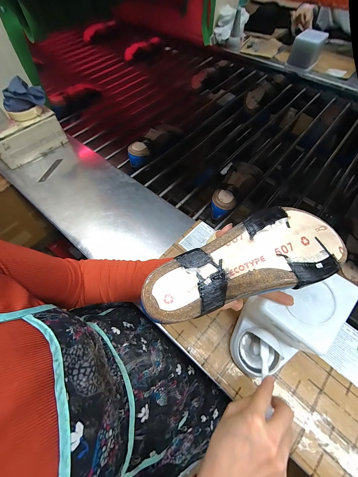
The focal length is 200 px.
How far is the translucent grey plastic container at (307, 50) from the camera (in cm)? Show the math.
Endpoints: (315, 30), (297, 68)
True size ≈ 18.3 cm
Size in the image = sqrt((315 - 297)^2 + (68 - 30)^2) = 42 px
Depth = focal length * true size / size in the image = 200 * 18.3 / 42 = 87.1 cm
